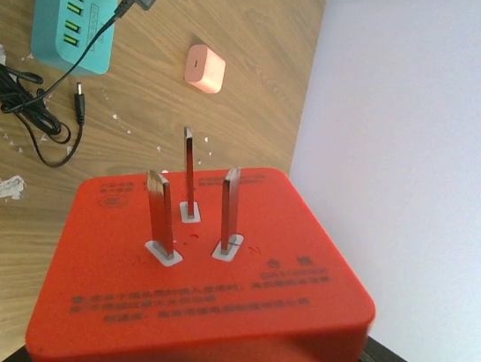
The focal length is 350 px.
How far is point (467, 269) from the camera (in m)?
0.613
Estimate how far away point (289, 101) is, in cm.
68.0
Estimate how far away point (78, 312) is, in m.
0.062
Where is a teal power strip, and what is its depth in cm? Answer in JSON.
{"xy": [67, 20], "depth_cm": 24.0}
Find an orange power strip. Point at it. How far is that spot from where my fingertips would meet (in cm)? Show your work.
Where the fingertips would meet: pixel (200, 334), depth ≈ 9.5 cm
Orange power strip: pixel (256, 335), depth ≈ 5.8 cm
Forward = object depth - fingertip depth = 5.8 - 9.5 = -3.7 cm
Right of the fingertips ≈ 0.9 cm
Down from the fingertips ≈ -1.3 cm
Straight-line distance = sqrt(forward^2 + right^2 + down^2) = sqrt((-3.7)^2 + 0.9^2 + (-1.3)^2) = 4.0 cm
